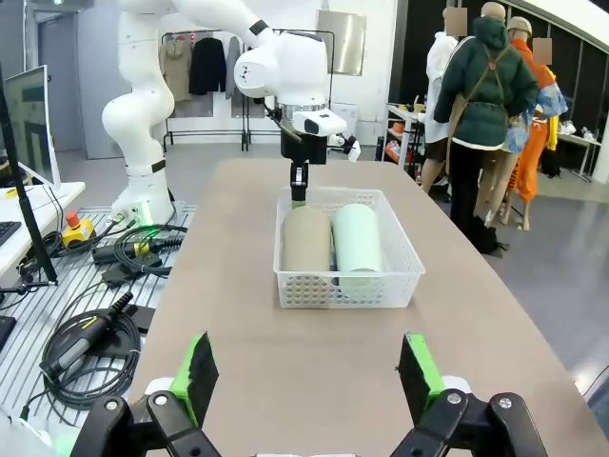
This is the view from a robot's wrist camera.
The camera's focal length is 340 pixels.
**how much behind the point at (517, 147) is the point at (549, 249)
Tell me briefly.**
Roughly 0.42m farther from the camera.

**How far back from the lens is the point at (231, 39)? Answer in a sentence.**
The camera is 3.36m from the point at (231, 39).

**Camera-to-point at (109, 72) range? Tell me briefly.**
Looks like 3.26m.

**For this image, determine the depth of the point at (155, 354). Tell me briefly.**
Close to 0.40m.

